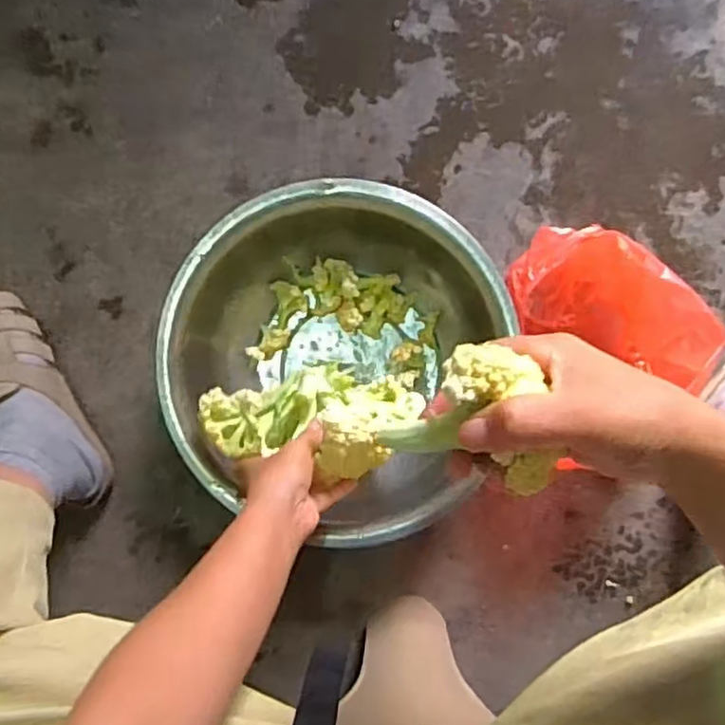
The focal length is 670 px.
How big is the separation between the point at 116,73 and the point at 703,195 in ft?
2.12

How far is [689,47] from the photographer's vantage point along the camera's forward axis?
2.513 ft

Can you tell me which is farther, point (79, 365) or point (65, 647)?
point (79, 365)

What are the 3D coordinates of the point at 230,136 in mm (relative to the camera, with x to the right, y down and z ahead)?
(-137, -236, 782)

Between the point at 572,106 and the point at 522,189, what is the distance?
3.96 inches

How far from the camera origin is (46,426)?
680 mm

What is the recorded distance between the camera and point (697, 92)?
0.77 m

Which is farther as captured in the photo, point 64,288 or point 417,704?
point 64,288

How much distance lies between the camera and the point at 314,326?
77.1 cm

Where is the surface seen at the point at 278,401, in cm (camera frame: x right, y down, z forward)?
(-7.2, 3.8, 60.4)

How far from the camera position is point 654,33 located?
0.77m

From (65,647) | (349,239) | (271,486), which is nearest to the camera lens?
(65,647)

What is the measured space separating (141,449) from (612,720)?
56.8 centimetres

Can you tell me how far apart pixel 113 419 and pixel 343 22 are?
0.49 metres

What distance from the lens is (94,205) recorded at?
2.550 feet

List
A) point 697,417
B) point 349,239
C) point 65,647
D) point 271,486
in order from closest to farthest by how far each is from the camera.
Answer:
point 697,417 → point 65,647 → point 271,486 → point 349,239

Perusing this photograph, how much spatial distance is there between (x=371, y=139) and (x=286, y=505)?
1.463 ft

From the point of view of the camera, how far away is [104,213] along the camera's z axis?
0.78 m

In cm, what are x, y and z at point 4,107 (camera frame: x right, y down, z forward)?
(-36.4, -25.4, 78.2)

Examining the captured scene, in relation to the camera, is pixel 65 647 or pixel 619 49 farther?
pixel 619 49

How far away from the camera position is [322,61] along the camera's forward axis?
2.541 feet

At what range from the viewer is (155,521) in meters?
0.77

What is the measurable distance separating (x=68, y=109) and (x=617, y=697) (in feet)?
2.53
